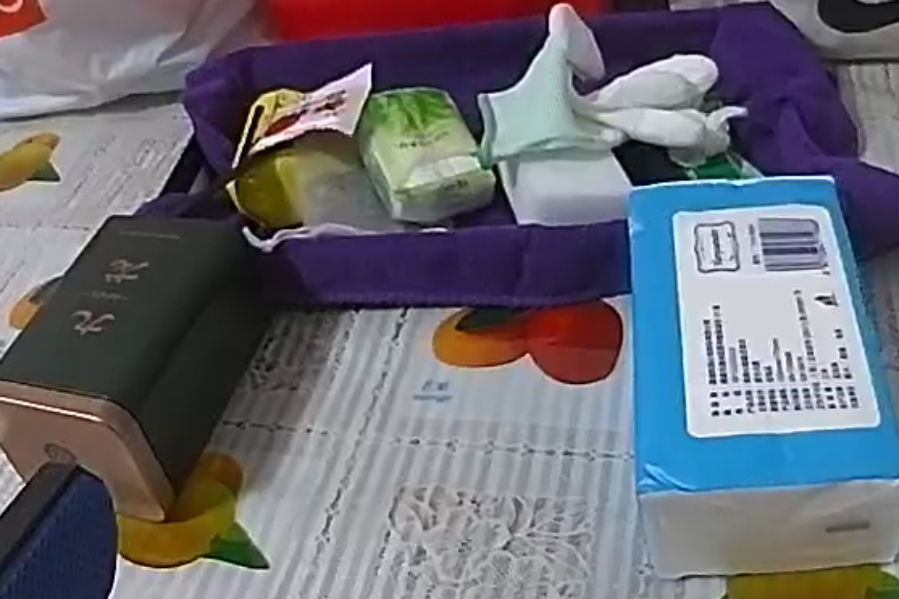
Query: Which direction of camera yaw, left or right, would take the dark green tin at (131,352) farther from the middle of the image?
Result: right
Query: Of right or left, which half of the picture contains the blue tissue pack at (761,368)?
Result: right
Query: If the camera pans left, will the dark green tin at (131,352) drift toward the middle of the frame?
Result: yes
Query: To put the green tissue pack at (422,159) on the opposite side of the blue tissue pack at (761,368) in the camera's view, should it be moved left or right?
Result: right
